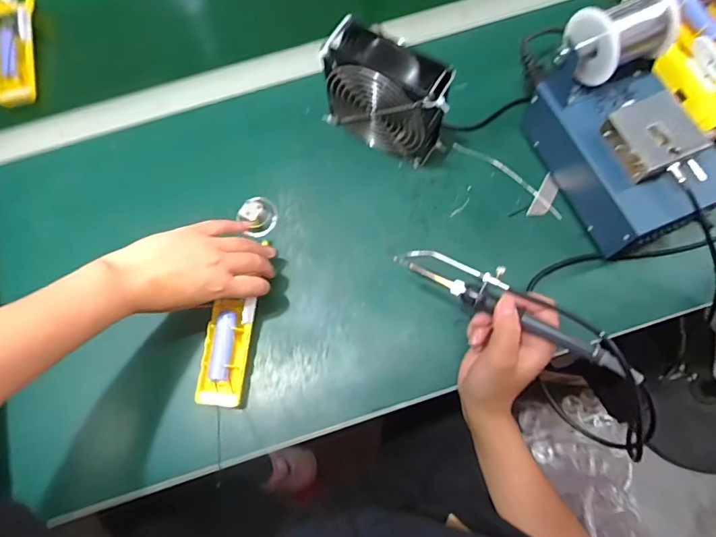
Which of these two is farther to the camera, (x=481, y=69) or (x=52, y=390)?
(x=481, y=69)

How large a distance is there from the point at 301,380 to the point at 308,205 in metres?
0.188

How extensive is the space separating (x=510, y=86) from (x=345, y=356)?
35.2 cm

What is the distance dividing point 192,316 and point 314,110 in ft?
0.907

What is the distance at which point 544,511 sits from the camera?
1.306 ft

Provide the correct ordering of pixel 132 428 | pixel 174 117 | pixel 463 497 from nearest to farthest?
pixel 463 497, pixel 132 428, pixel 174 117

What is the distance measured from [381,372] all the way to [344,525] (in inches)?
5.37

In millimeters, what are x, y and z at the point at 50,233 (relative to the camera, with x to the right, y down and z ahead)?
(-345, -39, 522)

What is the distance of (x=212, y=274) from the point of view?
0.394m

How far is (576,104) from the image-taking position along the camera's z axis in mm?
456

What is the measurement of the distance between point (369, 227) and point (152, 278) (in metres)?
0.230

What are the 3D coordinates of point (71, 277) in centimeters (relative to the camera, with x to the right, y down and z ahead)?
(-21.2, 0.7, 34.5)

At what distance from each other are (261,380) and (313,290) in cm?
10.4

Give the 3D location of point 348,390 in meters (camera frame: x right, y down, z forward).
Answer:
(-0.009, 0.117, 0.449)

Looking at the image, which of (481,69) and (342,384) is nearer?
(342,384)

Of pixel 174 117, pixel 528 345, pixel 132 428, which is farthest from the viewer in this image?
pixel 174 117

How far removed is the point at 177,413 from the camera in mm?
453

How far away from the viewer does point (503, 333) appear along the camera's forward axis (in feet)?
1.209

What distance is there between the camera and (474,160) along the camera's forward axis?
20.40 inches

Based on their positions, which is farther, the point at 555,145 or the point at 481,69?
the point at 481,69

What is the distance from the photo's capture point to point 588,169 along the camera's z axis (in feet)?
1.449

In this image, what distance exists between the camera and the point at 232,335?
444 mm

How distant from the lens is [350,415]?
0.441 metres
